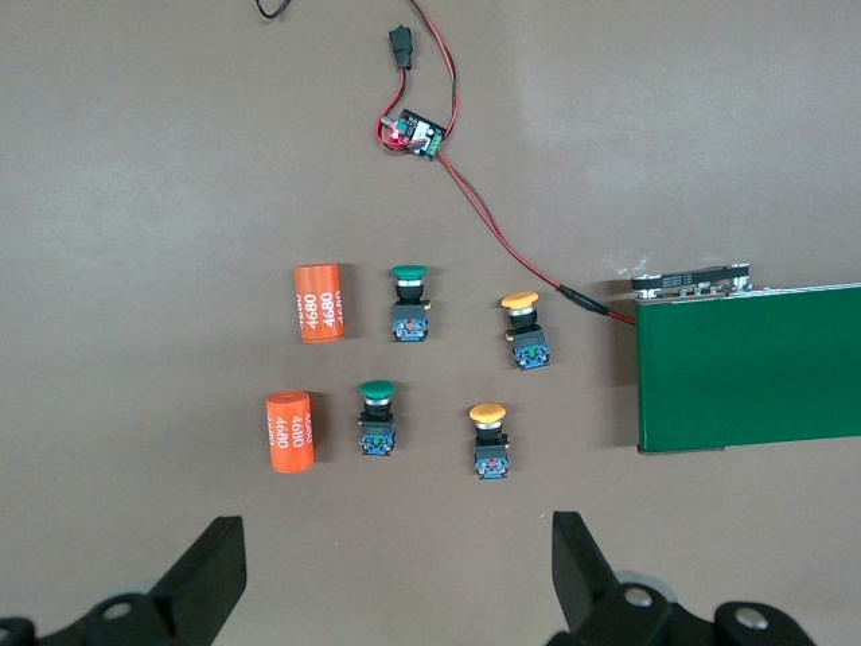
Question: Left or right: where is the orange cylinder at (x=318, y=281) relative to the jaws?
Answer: left

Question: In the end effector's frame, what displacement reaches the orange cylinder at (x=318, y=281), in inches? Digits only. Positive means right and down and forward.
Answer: [-4.3, -3.1, 14.9]

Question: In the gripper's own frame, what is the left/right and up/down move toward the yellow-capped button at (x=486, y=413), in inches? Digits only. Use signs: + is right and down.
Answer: [2.6, 2.5]

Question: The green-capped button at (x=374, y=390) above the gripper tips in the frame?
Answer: yep

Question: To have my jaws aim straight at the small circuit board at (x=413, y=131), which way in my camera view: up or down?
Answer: up

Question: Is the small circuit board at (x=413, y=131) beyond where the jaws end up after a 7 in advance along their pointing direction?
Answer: yep

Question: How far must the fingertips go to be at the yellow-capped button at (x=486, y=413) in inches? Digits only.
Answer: 15.8

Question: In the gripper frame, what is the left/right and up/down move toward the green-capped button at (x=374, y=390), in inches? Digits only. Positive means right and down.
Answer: [-2.2, 1.5]

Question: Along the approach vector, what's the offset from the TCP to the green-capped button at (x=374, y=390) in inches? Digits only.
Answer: 15.5

